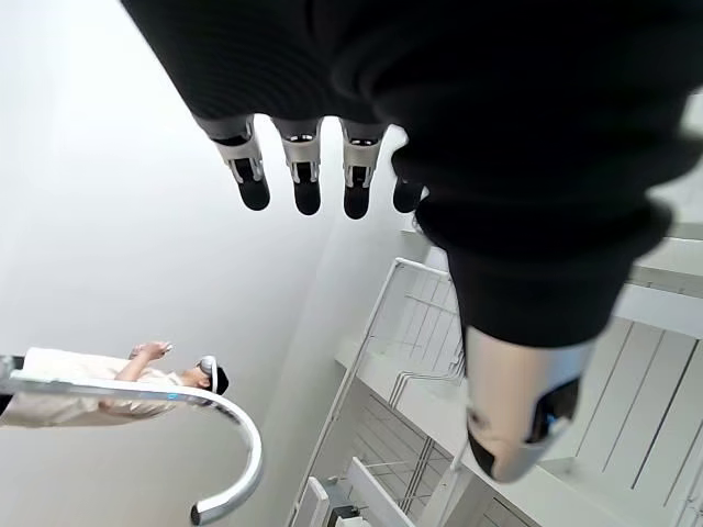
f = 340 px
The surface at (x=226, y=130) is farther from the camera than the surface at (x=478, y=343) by 1.6 in.
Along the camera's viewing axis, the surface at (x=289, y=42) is 2.6 in out.
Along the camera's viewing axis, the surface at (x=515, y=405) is 2.8 in out.
